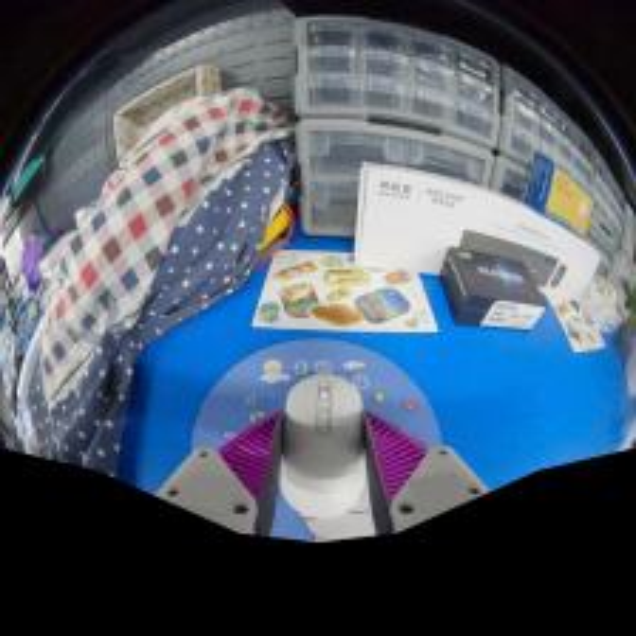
> the depth at point (228,486) in inches?
2.8 inches
> Which object lies further away from the lens, point (501,211) or point (259,489)?
Point (501,211)
> Give me the direct distance from point (208,245) to point (259,489). Use inches.
9.7 inches
